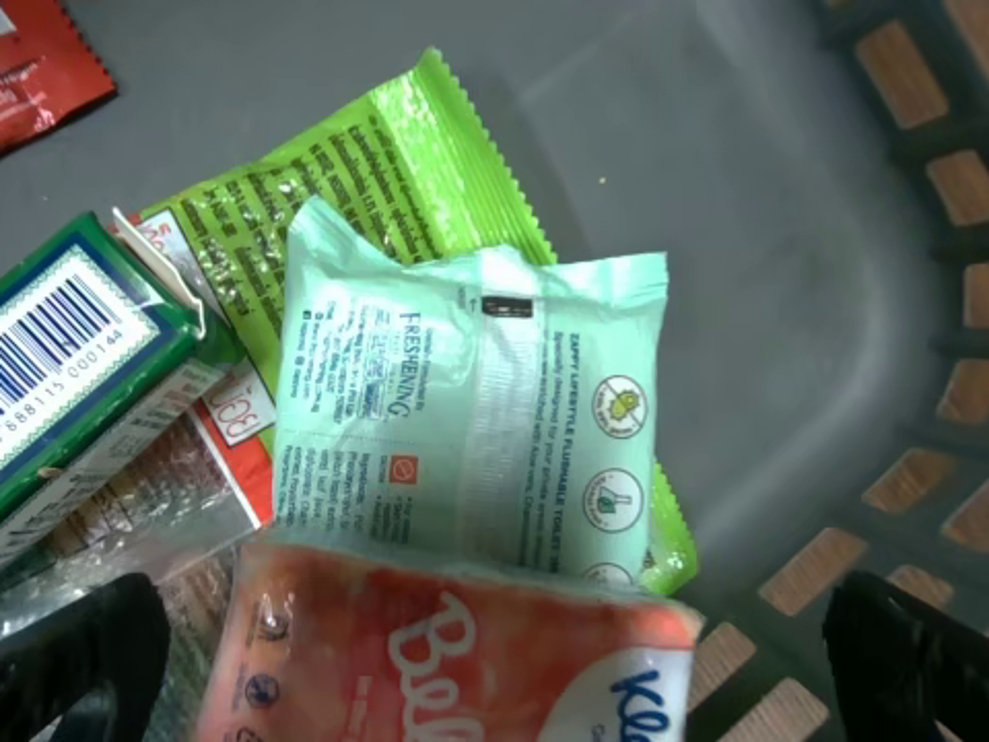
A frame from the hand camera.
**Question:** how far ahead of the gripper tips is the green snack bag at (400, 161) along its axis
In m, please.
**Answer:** 0.082 m

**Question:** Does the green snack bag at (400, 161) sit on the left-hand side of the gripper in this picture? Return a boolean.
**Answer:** True

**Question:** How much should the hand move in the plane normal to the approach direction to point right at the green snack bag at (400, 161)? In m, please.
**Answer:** 0.021 m to the left, 0.049 m up

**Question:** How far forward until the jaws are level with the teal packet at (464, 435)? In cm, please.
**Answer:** 3.1 cm

